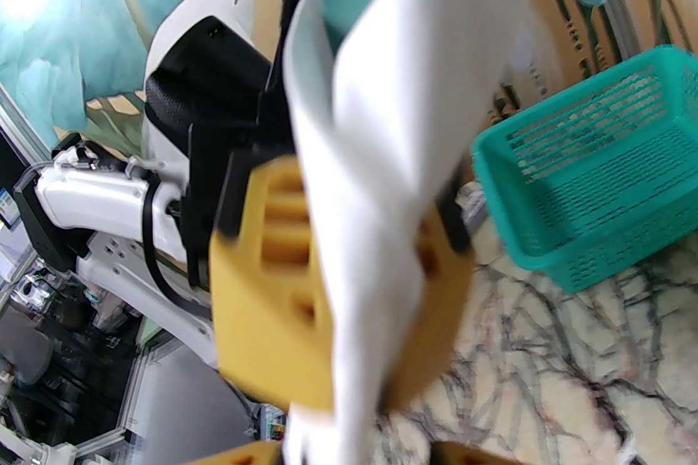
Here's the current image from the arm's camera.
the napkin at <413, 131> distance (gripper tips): 69 mm
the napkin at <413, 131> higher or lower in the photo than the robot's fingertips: higher
